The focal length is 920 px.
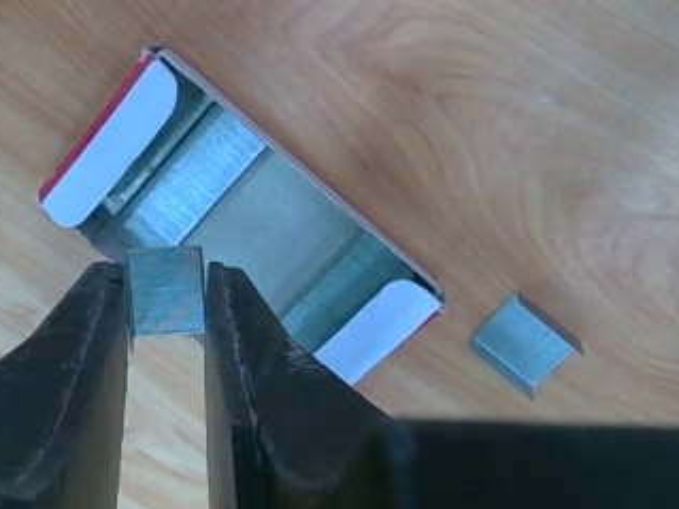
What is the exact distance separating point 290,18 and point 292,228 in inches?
1.53

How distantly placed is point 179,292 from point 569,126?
0.240 feet

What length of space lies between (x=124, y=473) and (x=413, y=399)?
6.5cm

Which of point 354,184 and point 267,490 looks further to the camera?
point 354,184

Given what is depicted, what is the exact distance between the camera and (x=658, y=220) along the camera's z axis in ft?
0.556

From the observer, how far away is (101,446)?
0.353ft

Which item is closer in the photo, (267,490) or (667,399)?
(267,490)

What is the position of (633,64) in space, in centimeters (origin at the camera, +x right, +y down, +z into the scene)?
(4.8, -3.2, 16.2)

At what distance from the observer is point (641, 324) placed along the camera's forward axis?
0.176 metres

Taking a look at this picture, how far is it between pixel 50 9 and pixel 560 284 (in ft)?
0.353

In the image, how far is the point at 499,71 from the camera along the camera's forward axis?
164 mm

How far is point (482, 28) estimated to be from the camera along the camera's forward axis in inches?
6.37

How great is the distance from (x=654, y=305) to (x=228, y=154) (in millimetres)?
80

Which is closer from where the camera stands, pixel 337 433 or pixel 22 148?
pixel 337 433

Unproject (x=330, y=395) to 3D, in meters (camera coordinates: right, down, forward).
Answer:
(-0.001, 0.014, 0.095)

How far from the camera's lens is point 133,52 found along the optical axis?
0.552 ft

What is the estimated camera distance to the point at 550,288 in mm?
175

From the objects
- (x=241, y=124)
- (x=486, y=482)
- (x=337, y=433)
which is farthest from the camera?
(x=241, y=124)

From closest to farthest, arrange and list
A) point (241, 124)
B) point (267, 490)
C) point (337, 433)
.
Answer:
point (267, 490) < point (337, 433) < point (241, 124)

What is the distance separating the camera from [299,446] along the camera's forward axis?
80 mm

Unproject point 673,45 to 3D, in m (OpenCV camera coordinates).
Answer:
(0.054, -0.035, 0.160)

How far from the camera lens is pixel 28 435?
0.078 metres

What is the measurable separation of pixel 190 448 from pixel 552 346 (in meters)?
0.075
